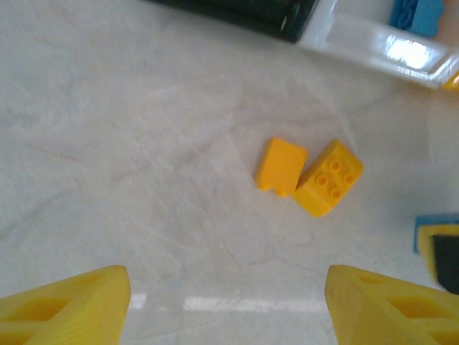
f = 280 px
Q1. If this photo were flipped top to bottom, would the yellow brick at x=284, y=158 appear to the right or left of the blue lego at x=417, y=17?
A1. Left

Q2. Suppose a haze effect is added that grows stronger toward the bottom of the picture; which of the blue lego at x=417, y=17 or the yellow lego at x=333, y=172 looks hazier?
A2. The yellow lego

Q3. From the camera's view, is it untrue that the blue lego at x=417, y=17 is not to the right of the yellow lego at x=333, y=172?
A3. Yes

